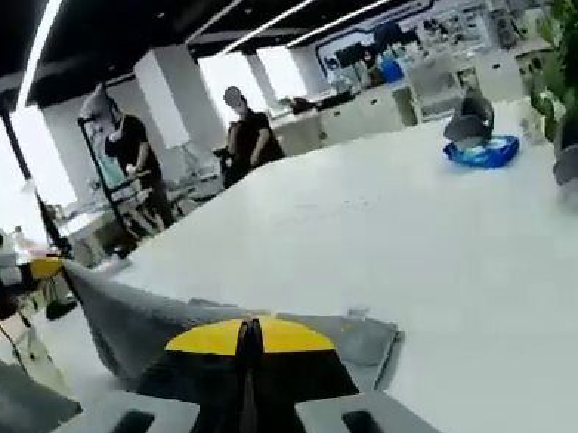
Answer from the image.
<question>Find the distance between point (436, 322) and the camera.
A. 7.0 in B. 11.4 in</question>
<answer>B</answer>
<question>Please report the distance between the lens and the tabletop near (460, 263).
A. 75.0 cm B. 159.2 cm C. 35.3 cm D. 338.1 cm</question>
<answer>C</answer>
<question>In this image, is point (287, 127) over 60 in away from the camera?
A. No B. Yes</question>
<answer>B</answer>
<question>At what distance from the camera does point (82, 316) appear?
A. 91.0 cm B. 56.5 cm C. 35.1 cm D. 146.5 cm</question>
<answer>B</answer>
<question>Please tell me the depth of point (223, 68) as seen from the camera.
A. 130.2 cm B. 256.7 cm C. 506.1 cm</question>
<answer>C</answer>
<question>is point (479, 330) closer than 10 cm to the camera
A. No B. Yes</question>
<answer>A</answer>
